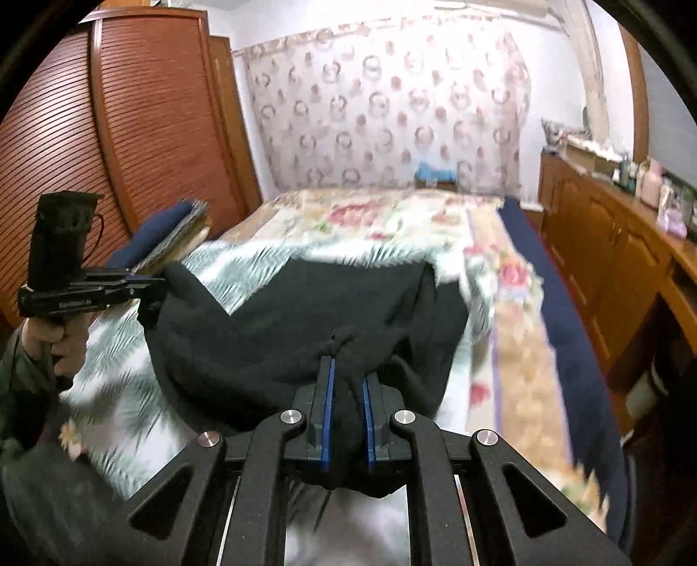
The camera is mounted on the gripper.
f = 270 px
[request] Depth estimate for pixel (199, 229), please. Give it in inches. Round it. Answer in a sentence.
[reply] From the viewpoint of this photo, pixel (199, 229) is 24 inches away.
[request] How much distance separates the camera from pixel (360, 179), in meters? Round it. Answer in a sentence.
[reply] Seen from the camera, pixel (360, 179) lies at a depth of 2.21 meters.
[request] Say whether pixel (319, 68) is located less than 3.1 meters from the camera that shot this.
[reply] yep
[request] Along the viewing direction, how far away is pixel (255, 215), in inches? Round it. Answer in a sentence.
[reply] Seen from the camera, pixel (255, 215) lies at a depth of 57 inches.
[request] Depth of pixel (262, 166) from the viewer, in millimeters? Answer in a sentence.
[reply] The estimated depth of pixel (262, 166) from the camera is 2286 millimeters.
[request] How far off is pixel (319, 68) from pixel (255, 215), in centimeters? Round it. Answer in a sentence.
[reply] The straight-line distance between pixel (255, 215) and pixel (319, 68) is 146 centimeters.
